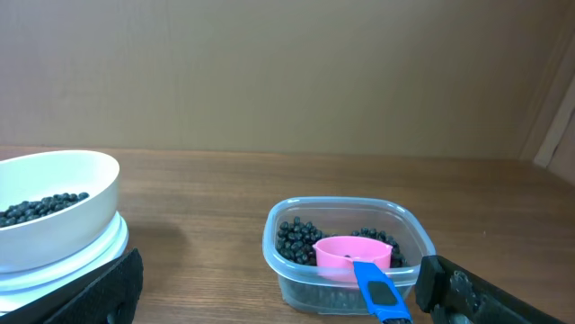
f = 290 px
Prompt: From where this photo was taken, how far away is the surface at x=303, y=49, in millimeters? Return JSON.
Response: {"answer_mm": 546}

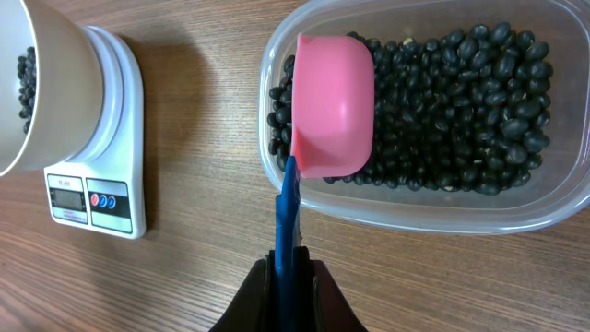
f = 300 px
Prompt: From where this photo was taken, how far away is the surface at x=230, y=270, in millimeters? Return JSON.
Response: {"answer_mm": 278}

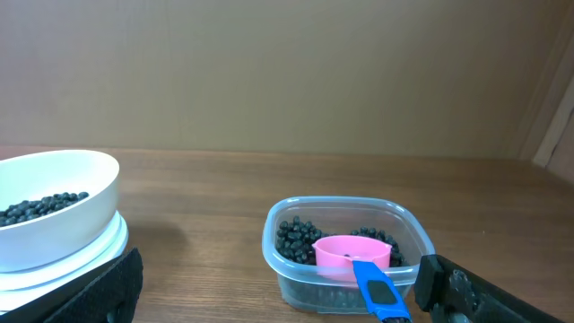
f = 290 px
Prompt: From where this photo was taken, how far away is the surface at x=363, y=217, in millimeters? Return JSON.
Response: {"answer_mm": 340}

